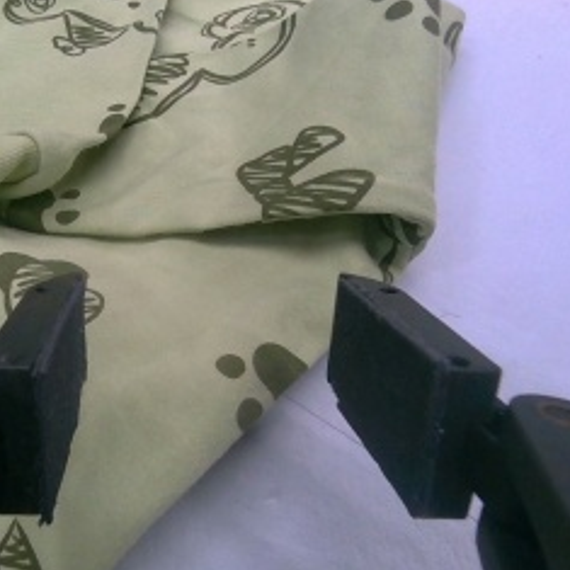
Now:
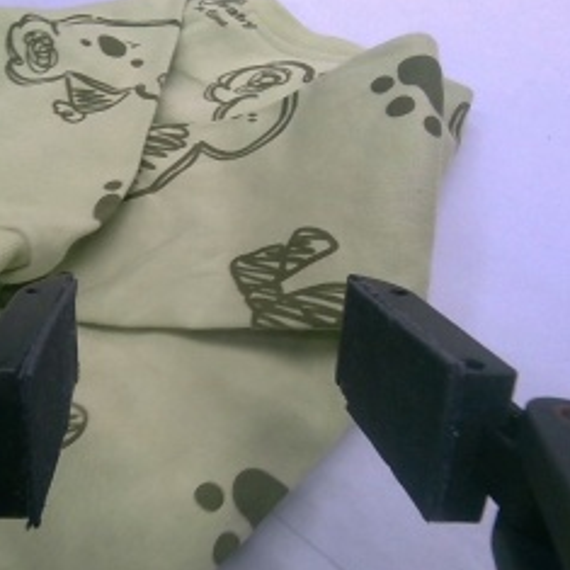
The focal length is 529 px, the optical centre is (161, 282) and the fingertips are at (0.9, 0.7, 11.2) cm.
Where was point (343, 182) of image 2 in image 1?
[345, 84]
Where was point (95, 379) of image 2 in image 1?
[109, 276]
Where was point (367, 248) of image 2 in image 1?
[373, 137]
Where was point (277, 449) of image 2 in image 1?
[293, 329]
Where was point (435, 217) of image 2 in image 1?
[437, 108]
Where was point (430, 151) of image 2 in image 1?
[430, 48]
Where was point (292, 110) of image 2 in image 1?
[290, 30]
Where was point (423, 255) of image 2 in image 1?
[428, 141]
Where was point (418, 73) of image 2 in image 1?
out of view
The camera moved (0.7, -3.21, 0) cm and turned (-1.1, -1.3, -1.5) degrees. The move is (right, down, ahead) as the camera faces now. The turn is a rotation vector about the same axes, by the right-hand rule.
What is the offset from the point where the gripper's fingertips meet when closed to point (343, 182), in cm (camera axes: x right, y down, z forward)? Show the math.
Match in image 1: (345, 84)
Lens distortion: small
Without the rotation = (345, 84) rotated by (1.1, 1.3, 1.5) degrees = (365, 76)
Shift in y = 76 − 182 = -106 px
Pixels from centre = 76 − 282 = -206 px
Depth = (focal length × move down − pixels from centre × move ahead) / shift = (529 × (-3.21) − (-206) × 0) / (-106) = (-1698.09 − 0) / (-106) = -1698.09 / (-106) = 16.0 cm
Right of the camera = (x − centre x) × depth / focal length = (343 − 161) × 16.0 / 529 = 5.5 cm
Down from the camera = (y − centre y) × depth / focal length = (182 − 282) × 16.0 / 529 = -3.0 cm
Offset = (right, down, depth) − fingertips = (5.5, -3.0, 16.0) − (0.9, 0.7, 11.2) = (4.6, -3.7, 4.8) cm
Between the fingers? no
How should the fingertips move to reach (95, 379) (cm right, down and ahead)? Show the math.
Match in image 1: (109, 276)
Lens distortion: small
Without the rotation = (109, 276) rotated by (1.1, 1.3, 1.5) degrees = (121, 265)
Shift in y = 265 − 379 = -114 px
Pixels from centre = 265 − 282 = -17 px
Depth = (focal length × move down − pixels from centre × move ahead) / shift = (529 × (-3.21) − (-17) × 0) / (-114) = (-1698.09 − 0) / (-114) = -1698.09 / (-114) = 14.9 cm
Right of the camera = (x − centre x) × depth / focal length = (95 − 161) × 14.9 / 529 = -1.9 cm
Down from the camera = (y − centre y) × depth / focal length = (379 − 282) × 14.9 / 529 = 2.7 cm
Offset = (right, down, depth) − fingertips = (-1.9, 2.7, 14.9) − (0.9, 0.7, 11.2) = (-2.8, 2.0, 3.7) cm
Between the fingers? no
